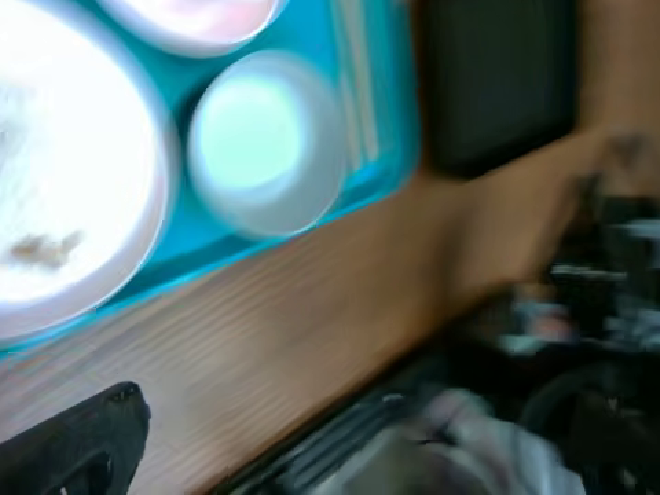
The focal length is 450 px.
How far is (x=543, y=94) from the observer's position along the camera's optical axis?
0.500 meters

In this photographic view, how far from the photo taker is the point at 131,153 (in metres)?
0.276

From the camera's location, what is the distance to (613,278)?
0.277 metres

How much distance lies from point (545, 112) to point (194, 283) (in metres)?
0.437

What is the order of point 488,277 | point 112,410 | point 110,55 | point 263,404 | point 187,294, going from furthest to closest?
point 488,277 → point 263,404 → point 187,294 → point 110,55 → point 112,410

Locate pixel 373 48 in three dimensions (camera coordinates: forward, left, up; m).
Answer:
(0.361, -0.036, 0.162)

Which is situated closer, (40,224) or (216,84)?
(40,224)

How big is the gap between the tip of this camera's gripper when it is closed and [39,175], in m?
0.239

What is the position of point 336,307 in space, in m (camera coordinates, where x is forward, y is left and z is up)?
(0.406, -0.006, -0.054)

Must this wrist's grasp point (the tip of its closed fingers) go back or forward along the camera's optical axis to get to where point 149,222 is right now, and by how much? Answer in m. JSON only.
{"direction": "forward", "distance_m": 0.196}

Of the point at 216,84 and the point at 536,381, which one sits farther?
the point at 536,381

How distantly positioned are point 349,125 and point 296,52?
0.070 meters

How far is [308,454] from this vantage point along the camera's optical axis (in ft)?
1.337

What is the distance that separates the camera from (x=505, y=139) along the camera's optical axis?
48.2 centimetres

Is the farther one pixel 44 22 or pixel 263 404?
pixel 263 404

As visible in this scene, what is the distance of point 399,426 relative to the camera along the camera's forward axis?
46.0cm

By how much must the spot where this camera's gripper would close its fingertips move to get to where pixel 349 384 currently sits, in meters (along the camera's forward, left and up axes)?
(0.341, -0.014, -0.100)

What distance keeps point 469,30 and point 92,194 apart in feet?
1.154

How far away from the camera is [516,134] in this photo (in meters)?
0.490

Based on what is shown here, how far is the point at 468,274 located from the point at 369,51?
0.268 metres

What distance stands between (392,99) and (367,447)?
333 mm

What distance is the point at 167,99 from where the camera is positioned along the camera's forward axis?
28.8cm

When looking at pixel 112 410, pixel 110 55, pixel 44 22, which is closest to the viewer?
pixel 112 410

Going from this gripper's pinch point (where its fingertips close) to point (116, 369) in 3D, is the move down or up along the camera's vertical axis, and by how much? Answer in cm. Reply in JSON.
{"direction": "down", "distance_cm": 4.8}

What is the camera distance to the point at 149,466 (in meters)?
0.340

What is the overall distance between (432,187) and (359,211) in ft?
0.301

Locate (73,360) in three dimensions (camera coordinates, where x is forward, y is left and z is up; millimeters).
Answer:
(295, 163, -72)
